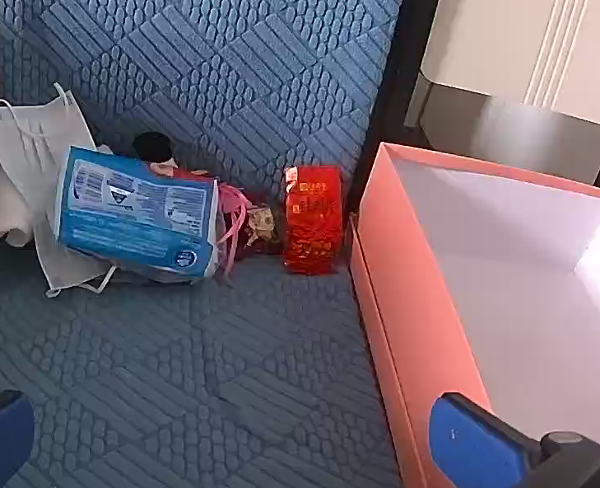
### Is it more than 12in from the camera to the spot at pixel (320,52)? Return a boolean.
True

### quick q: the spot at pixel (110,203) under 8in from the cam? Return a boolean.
False

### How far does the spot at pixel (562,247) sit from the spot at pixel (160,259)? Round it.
18in

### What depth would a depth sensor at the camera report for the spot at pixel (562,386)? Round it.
21in

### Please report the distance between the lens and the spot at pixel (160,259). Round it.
19in

